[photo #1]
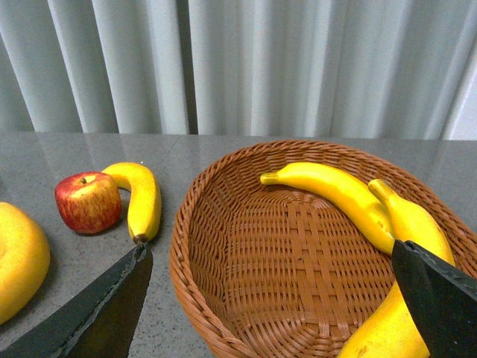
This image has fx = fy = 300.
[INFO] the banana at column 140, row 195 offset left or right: left: 13 centimetres
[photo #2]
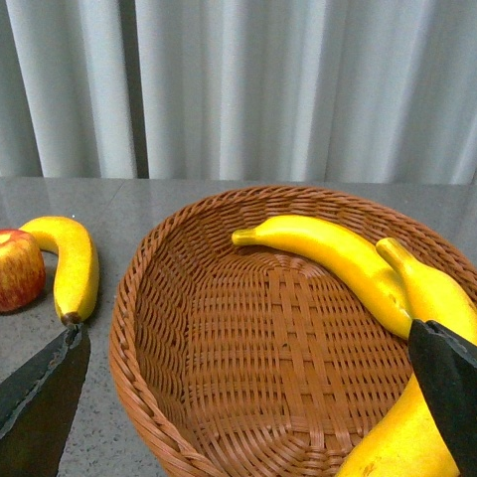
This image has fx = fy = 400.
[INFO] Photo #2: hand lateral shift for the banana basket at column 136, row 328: left: 5 centimetres
